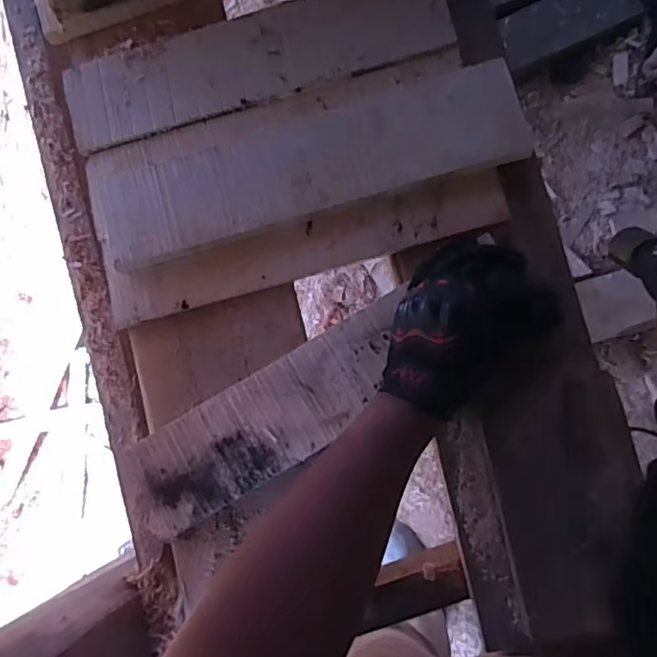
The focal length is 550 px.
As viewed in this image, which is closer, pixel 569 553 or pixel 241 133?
pixel 569 553

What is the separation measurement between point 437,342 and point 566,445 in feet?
0.497

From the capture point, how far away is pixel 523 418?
1.547ft

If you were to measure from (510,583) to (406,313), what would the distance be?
0.808ft

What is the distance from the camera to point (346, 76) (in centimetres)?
53.9

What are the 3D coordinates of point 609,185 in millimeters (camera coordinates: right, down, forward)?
(599, -303, 1172)

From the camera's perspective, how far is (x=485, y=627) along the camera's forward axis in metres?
0.470

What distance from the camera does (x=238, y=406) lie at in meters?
0.500

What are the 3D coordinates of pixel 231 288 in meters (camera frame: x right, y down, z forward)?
(-0.092, -0.038, 0.526)

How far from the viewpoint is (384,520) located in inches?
15.40

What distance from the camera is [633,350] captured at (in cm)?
109.5

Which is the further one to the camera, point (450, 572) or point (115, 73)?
point (115, 73)

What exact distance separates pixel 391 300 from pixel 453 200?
0.111 metres

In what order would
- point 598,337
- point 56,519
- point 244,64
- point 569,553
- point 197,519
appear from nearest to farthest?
point 569,553
point 197,519
point 244,64
point 598,337
point 56,519

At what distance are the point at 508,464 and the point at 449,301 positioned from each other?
6.18 inches

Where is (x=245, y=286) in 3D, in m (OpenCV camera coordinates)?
(-0.079, -0.040, 0.526)

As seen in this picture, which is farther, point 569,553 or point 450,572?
point 450,572

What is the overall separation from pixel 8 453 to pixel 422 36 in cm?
192.4

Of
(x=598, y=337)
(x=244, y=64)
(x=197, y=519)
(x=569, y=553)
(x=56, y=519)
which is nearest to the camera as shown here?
(x=569, y=553)

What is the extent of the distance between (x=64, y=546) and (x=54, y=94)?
5.526 ft

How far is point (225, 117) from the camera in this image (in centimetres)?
54.3

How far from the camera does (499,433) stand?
0.472 metres

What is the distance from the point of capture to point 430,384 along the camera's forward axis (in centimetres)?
42.4
